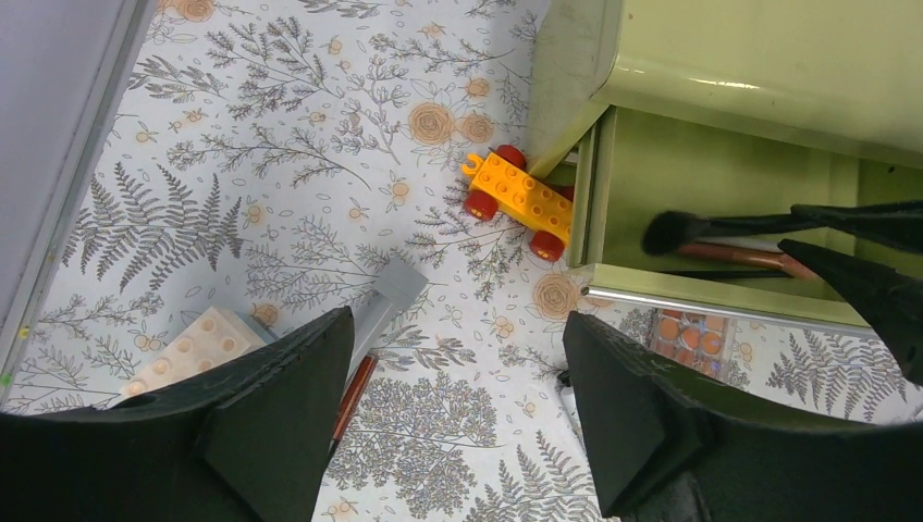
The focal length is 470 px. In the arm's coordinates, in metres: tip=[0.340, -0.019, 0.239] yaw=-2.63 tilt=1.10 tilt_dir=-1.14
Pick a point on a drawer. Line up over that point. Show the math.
Drawer: at (662, 163)
Where the gripper would land: (416, 351)
Error right in the picture ≈ 0.169 m
Error up in the picture ≈ 0.131 m
Picture right, in the arm's axes = (cos(yaw), sin(yaw)) = (cos(-2.63), sin(-2.63)) = (-0.872, -0.490)
Picture up, in the arm's axes = (-sin(yaw), cos(yaw)) = (0.490, -0.872)
Move = error right · picture right + error up · picture up = 0.169 · (-0.872, -0.490) + 0.131 · (0.490, -0.872) = (-0.083, -0.197) m
Goal = tip + move = (0.340, -0.019) + (-0.083, -0.197) = (0.257, -0.216) m
Distance to move = √((-0.083)² + (-0.197)²) = 0.214 m
Already lined up (within 0.02 m)? 0.214 ≥ 0.02, so no
